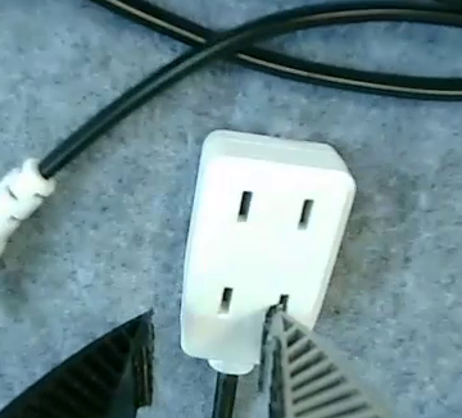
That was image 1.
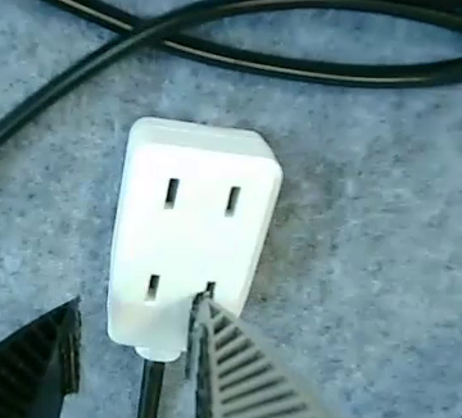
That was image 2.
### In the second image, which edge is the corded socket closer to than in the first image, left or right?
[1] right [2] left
2

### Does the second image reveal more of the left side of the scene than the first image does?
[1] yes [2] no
2

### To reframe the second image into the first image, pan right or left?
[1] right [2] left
2

